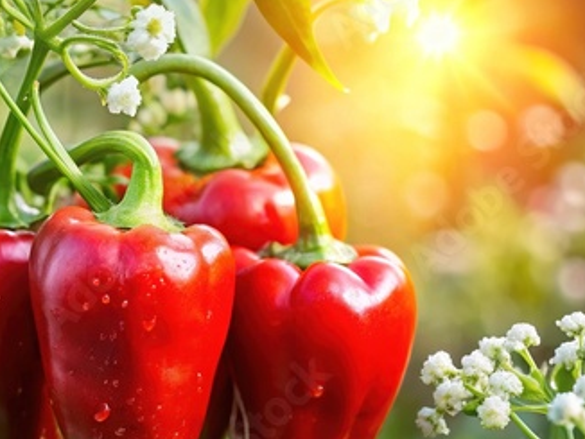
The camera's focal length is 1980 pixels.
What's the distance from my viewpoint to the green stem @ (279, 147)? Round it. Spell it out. Sixty-four centimetres
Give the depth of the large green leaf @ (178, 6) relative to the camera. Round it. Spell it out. Seventy centimetres
